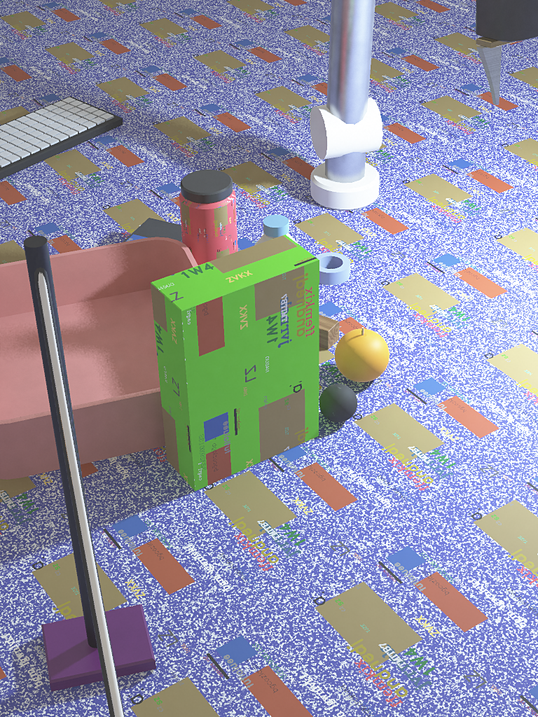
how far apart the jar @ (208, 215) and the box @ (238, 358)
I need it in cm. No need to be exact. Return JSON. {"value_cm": 34}
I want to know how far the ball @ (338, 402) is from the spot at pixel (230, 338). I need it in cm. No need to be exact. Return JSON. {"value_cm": 19}
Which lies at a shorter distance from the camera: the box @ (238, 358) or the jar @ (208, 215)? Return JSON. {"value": "box"}
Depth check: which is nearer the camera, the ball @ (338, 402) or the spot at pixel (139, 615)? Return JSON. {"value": "spot at pixel (139, 615)"}
